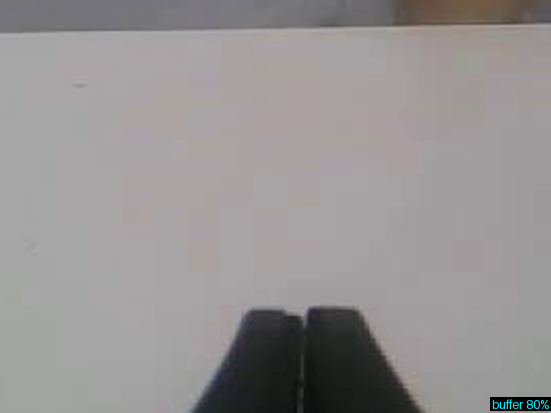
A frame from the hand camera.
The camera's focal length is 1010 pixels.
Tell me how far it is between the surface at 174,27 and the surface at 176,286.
Just about 35.4cm.
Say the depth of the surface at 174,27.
It's roughly 76.3cm from the lens.
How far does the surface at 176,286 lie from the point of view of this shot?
That's 45.4cm.
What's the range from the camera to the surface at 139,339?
It's about 42.4cm away.
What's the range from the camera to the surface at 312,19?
The surface at 312,19 sits about 74.8cm away.
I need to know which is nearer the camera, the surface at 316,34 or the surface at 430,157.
The surface at 430,157 is nearer the lens.
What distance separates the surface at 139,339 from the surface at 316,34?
About 33.3cm, straight-line.
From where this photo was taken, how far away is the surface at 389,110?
I'd estimate 58.8cm.
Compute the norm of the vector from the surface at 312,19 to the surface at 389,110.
About 18.5cm, straight-line.
